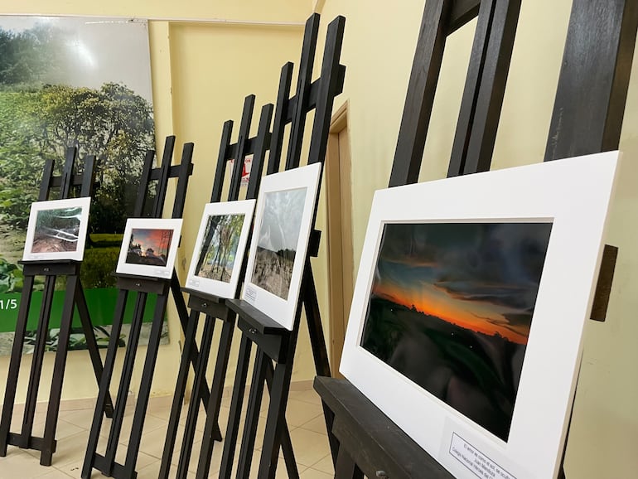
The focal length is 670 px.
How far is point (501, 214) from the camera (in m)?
0.976
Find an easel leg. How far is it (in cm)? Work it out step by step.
Location: (318, 351)
Opposite edges: (306, 263), (335, 462)
Size in pixels = √((335 − 306)² + (462 − 263)²) = 201 px
Actual size ≈ 51.3 cm
Distance = focal length × actual size / size in pixels = 670 × 51.3 / 201 = 171.0 cm
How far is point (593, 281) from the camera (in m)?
0.874
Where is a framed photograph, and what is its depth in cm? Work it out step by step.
Location: (282, 241)
Opposite edges: (268, 314), (295, 168)
Size in pixels = √((295 − 268)² + (314 − 168)²) = 148 px
Actual size ≈ 36.2 cm
Distance = focal length × actual size / size in pixels = 670 × 36.2 / 148 = 163.9 cm
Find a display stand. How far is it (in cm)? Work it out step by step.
Location: (249, 316)
Opposite edges: (246, 475), (319, 17)
Size in pixels = √((319 − 246)² + (475 − 17)²) = 464 px
Actual size ≈ 116.8 cm
Distance = focal length × actual size / size in pixels = 670 × 116.8 / 464 = 168.7 cm
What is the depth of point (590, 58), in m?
0.948
